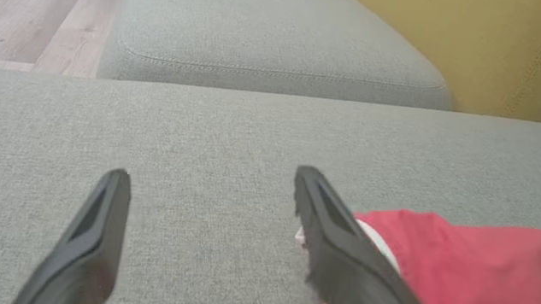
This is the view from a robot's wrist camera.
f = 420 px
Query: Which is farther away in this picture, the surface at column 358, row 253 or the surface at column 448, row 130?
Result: surface at column 448, row 130
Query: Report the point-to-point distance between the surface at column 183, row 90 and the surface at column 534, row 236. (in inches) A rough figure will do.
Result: 13
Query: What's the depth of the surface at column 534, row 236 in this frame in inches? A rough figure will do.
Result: 10
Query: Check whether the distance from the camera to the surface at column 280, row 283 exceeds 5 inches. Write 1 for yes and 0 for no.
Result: 1
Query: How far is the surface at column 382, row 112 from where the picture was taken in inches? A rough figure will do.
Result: 18
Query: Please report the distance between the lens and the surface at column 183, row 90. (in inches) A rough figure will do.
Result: 17
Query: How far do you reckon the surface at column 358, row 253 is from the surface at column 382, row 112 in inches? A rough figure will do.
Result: 16
